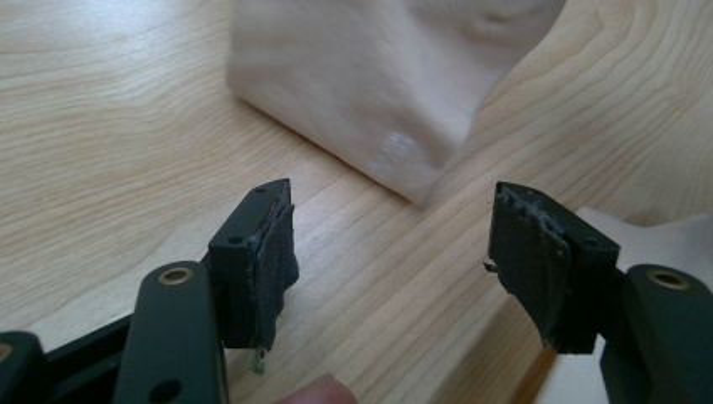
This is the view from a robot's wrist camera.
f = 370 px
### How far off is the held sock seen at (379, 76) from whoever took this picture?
12.1 cm

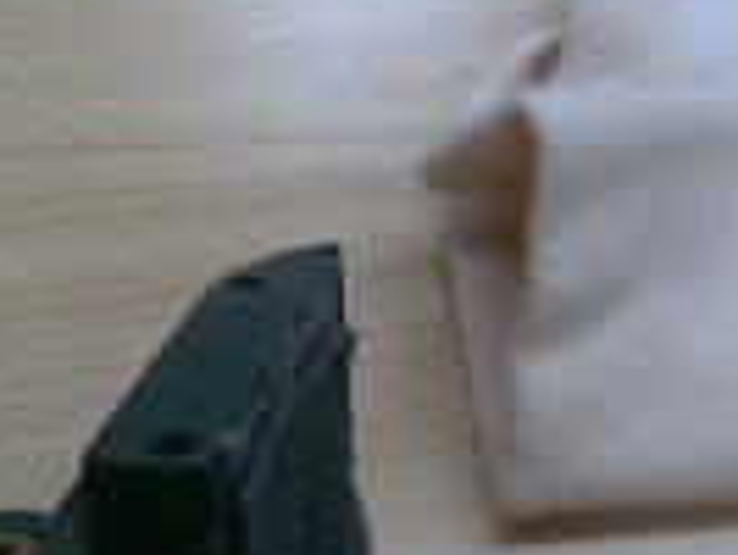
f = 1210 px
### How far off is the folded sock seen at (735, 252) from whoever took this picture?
14.9 cm

